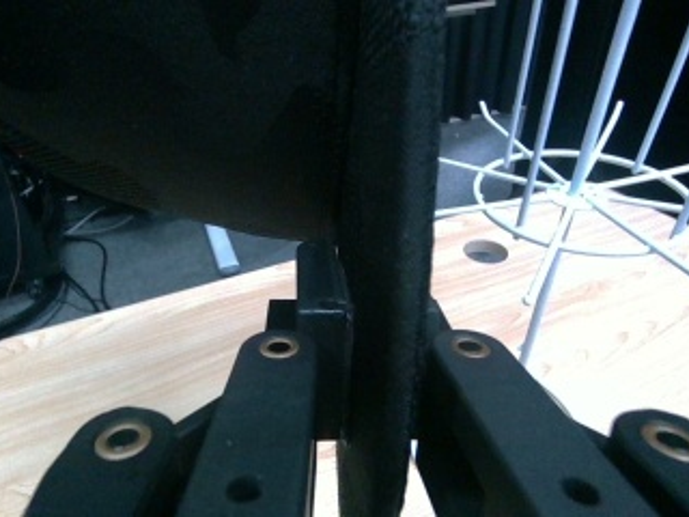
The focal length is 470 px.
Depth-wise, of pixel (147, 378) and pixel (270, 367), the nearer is pixel (270, 367).
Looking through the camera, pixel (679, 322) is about 0.464 m away.
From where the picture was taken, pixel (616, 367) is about 0.416 m away.
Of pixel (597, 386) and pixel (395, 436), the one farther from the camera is pixel (597, 386).
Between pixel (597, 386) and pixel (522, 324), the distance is 0.083 m.
